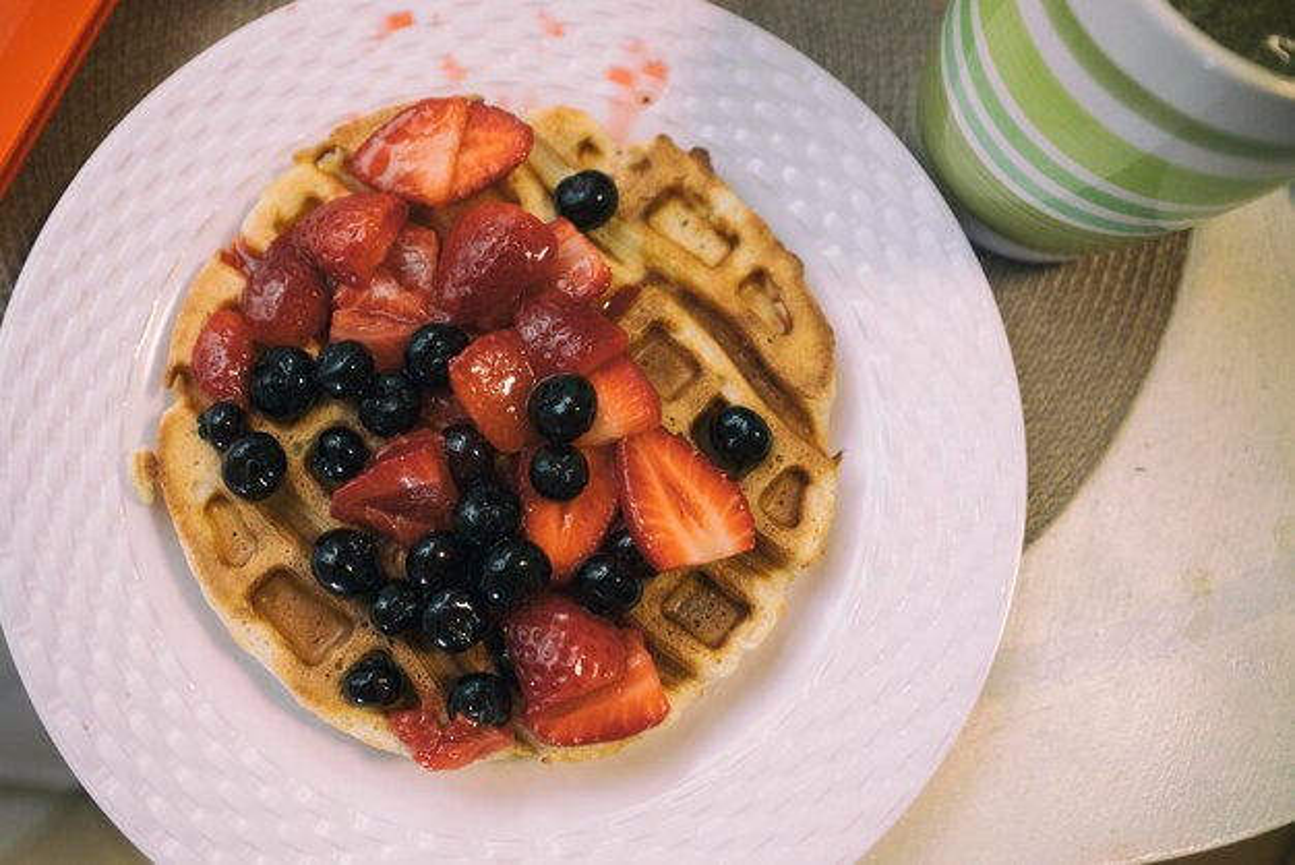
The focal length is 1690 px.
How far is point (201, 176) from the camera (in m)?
0.44
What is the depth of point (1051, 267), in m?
0.47
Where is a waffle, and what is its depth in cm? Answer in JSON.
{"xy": [679, 338], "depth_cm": 44.1}
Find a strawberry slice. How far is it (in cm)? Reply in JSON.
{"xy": [679, 503], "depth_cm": 41.3}
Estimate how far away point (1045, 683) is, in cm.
45.7
